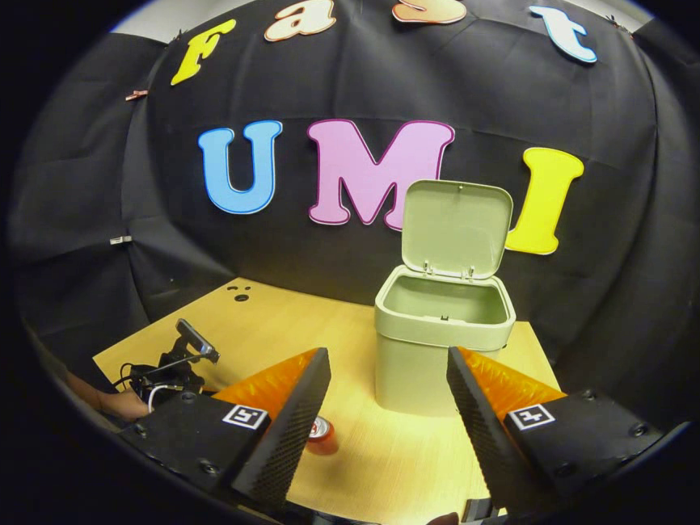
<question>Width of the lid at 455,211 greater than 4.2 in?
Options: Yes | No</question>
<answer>Yes</answer>
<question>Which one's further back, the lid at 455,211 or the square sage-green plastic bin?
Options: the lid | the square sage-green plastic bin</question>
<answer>the square sage-green plastic bin</answer>
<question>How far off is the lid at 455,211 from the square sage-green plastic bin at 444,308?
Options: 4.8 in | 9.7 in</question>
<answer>9.7 in</answer>
